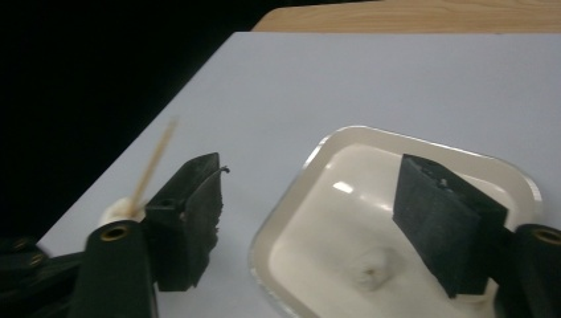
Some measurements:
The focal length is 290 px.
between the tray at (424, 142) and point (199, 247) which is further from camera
tray at (424, 142)
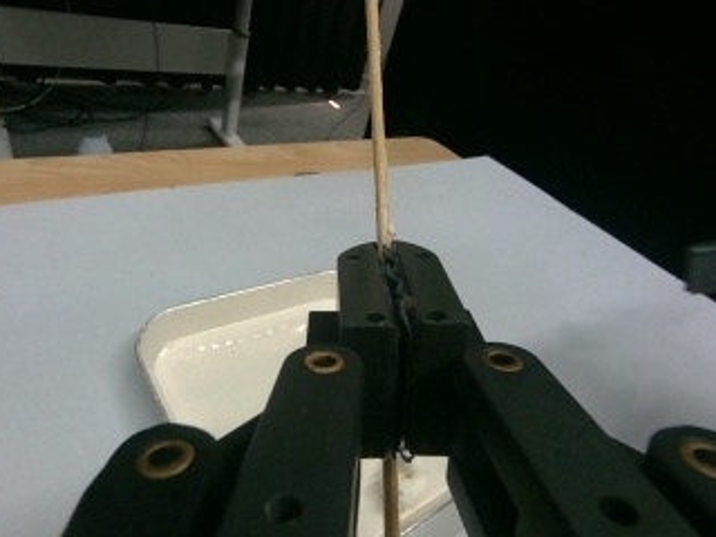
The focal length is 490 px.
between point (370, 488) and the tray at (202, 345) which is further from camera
tray at (202, 345)
